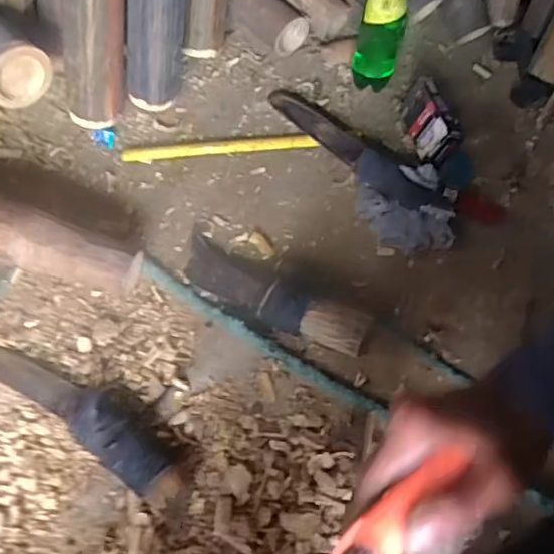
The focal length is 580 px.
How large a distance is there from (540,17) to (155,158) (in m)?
0.566

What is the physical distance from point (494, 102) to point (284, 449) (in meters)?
0.529

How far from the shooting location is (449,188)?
681mm

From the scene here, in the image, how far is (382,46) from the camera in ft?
2.446

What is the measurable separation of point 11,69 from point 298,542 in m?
0.562

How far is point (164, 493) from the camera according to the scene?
1.718 ft

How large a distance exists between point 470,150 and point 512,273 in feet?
0.557

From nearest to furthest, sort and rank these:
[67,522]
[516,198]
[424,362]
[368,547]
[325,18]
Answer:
[368,547] → [67,522] → [424,362] → [516,198] → [325,18]

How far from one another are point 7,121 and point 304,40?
403mm

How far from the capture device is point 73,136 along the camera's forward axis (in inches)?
28.73

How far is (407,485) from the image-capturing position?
35.6cm

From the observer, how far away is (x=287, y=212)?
27.08 inches

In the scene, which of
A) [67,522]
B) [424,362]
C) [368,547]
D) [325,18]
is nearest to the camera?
[368,547]

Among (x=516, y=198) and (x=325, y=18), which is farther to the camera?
(x=325, y=18)

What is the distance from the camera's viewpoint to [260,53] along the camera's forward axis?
783 mm

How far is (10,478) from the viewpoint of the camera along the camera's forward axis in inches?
22.04

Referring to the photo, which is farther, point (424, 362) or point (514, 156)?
point (514, 156)

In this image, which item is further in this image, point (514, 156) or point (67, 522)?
point (514, 156)

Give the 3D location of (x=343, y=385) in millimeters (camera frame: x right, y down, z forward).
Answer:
(67, 108, 599)

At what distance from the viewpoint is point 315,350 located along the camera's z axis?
2.013 ft

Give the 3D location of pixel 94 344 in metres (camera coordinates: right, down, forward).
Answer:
(-0.188, 0.068, 0.615)

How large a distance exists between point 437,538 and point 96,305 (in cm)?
42.7

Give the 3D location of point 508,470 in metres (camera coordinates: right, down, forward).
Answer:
(0.133, 0.111, 0.343)
